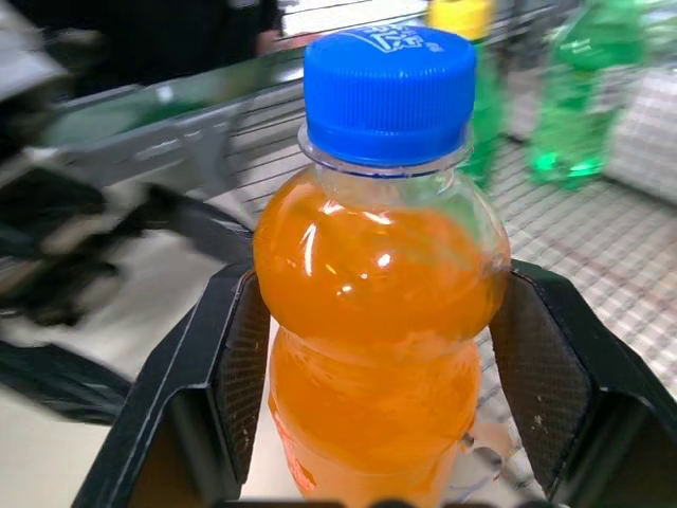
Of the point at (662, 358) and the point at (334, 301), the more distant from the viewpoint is the point at (662, 358).
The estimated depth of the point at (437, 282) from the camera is 7 cm.
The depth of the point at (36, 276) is 15 cm.
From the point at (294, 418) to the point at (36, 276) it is 11 cm.
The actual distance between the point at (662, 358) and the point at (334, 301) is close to 24 cm.
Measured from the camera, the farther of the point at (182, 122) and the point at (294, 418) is the point at (182, 122).
